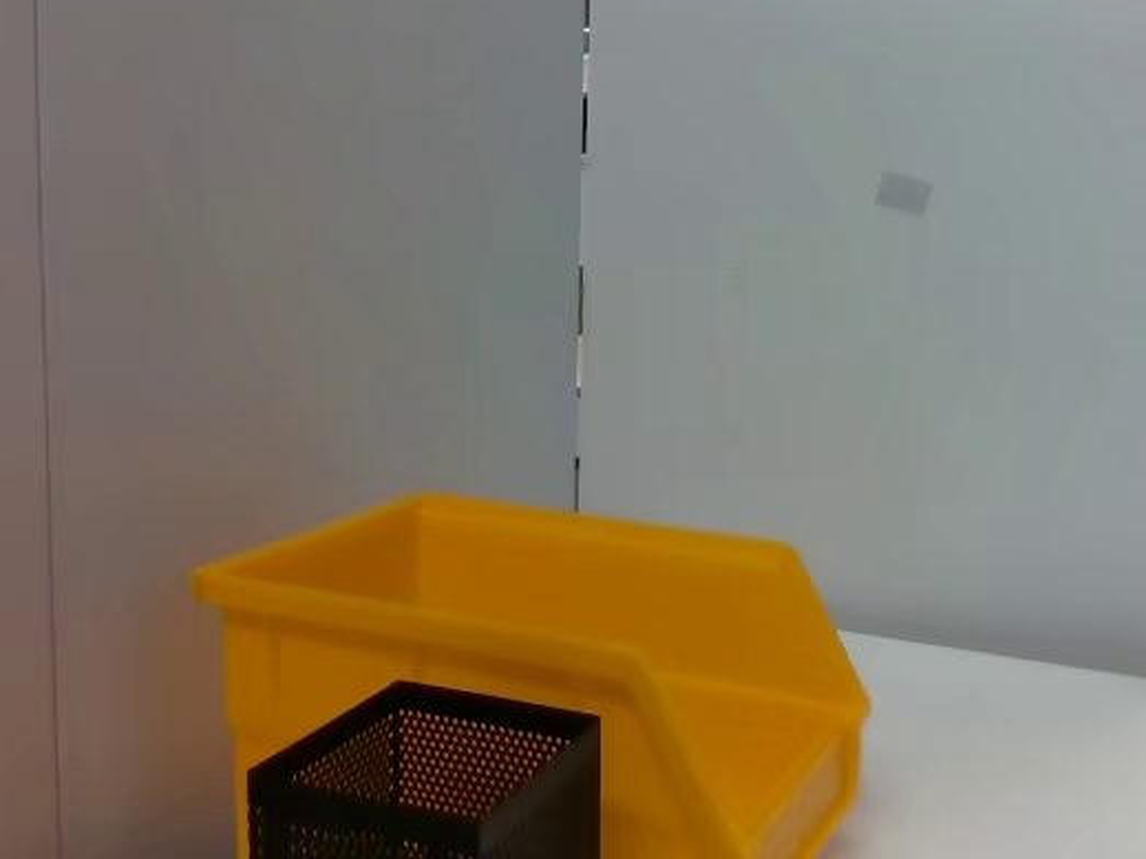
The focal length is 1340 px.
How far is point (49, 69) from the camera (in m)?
0.47
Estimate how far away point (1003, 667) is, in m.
0.74
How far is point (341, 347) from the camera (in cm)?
61.9
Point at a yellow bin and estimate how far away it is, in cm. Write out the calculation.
Position in the image: (692, 639)
Endpoints: (227, 676), (857, 679)
Apparent span = √((857 - 227)² + (679 - 676)²) = 630 px
Actual span ≈ 23.7 cm
Distance = focal length × actual span / apparent span = 1340 × 23.7 / 630 = 50.4 cm
